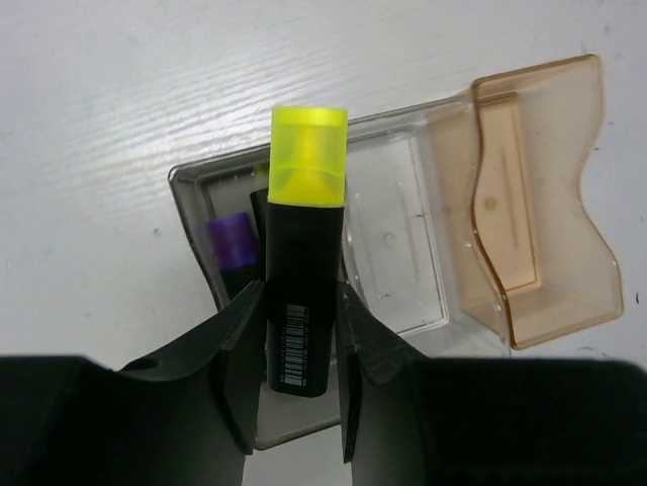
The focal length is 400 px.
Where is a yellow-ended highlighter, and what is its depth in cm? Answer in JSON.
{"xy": [308, 136], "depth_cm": 12.7}
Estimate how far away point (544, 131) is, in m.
0.278
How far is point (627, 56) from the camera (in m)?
0.293
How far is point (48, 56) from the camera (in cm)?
22.8
